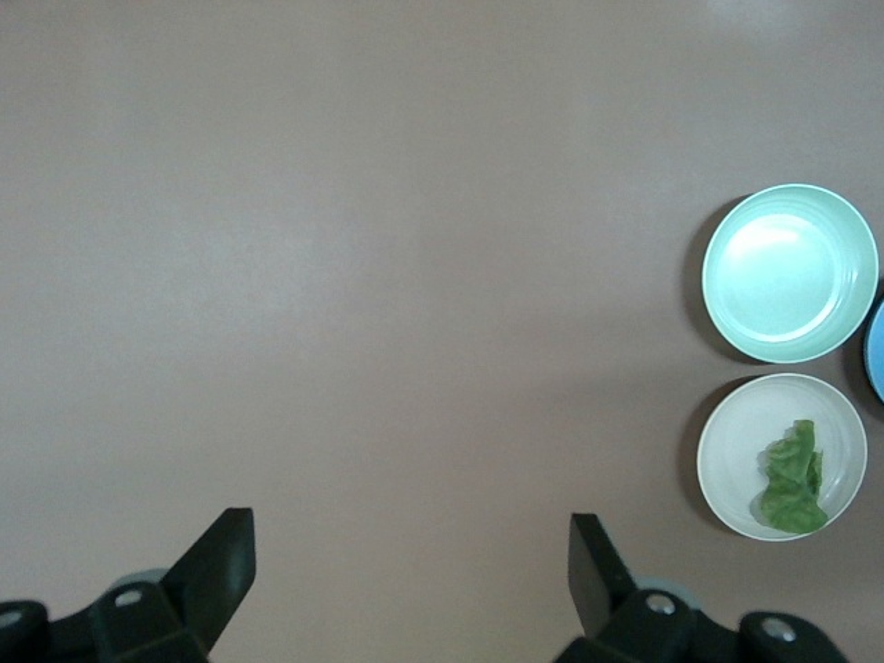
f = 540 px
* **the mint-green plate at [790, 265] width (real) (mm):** 196
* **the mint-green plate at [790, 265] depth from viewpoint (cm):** 60.4
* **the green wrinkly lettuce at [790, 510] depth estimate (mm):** 611
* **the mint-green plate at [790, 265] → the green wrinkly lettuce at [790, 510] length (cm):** 28.1
